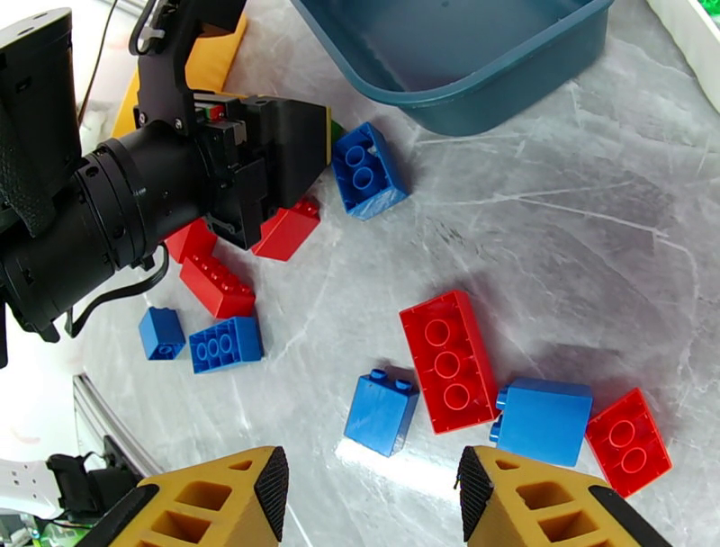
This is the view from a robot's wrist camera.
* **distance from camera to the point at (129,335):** 0.387 m
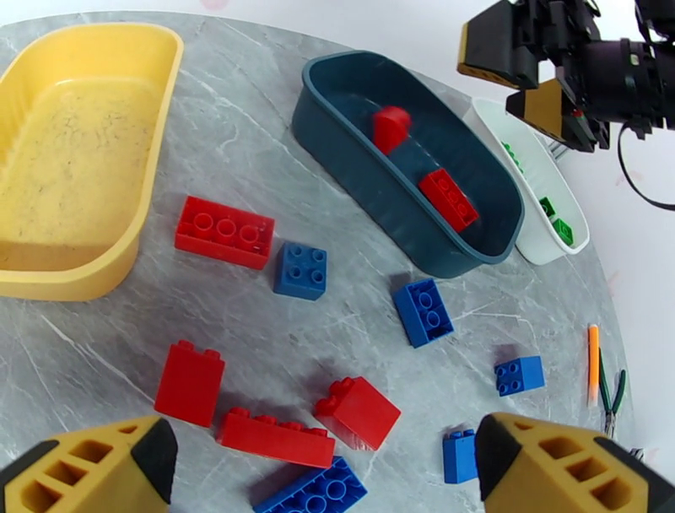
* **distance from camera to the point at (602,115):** 0.148 m
